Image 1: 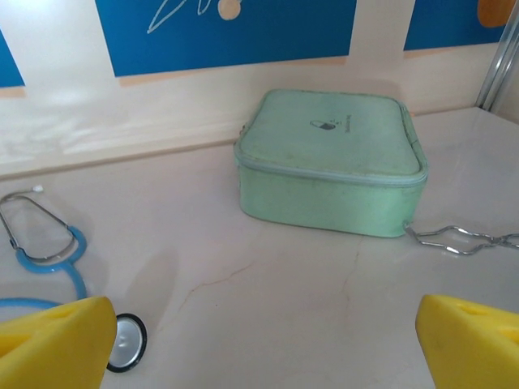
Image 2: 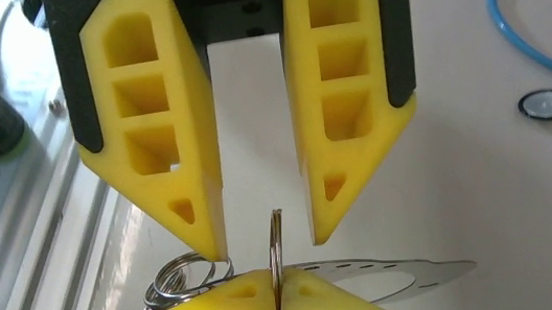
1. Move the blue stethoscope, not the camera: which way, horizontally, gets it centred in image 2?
left
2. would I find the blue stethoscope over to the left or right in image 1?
left
